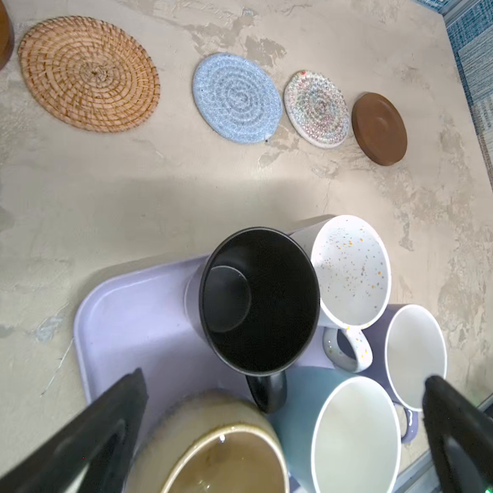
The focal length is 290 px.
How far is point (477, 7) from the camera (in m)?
0.65
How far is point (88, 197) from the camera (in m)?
0.24
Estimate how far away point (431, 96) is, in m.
0.56
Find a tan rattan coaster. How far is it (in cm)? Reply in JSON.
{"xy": [90, 73], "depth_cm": 25.9}
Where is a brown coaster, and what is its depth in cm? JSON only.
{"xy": [380, 131], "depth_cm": 44.2}
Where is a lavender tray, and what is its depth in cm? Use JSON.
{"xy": [135, 330], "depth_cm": 23.7}
